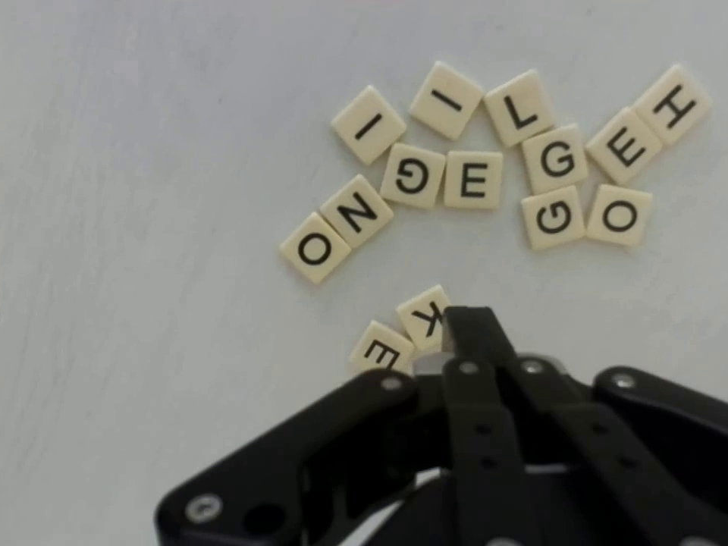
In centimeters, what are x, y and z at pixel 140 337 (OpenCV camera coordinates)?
(-8.3, 2.4, 20.8)

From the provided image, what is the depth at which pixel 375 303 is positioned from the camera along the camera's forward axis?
203mm

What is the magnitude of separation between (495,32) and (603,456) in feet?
0.457

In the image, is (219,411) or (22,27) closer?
(22,27)

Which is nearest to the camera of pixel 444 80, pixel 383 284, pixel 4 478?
pixel 444 80

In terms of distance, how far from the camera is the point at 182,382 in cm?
21.3

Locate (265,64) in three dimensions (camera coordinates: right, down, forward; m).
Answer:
(-0.032, -0.068, 0.183)

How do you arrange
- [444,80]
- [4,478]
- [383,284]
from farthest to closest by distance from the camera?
[4,478] → [383,284] → [444,80]

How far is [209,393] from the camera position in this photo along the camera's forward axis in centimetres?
21.4

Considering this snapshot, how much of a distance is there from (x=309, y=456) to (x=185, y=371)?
0.128 meters

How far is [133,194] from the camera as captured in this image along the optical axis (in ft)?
0.638

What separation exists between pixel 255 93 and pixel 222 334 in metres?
0.087

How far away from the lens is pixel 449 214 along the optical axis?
194mm

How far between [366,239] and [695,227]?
0.380ft

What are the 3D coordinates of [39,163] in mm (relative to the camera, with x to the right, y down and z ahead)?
(-111, -38, 193)

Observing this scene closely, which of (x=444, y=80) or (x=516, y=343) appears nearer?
(x=444, y=80)

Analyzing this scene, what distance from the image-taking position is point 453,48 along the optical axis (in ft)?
0.592

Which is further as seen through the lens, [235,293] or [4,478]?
[4,478]

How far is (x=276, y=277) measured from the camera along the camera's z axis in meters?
0.201

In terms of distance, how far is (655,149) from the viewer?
186mm

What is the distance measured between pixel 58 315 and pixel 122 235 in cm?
4.1

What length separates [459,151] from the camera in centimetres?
18.8
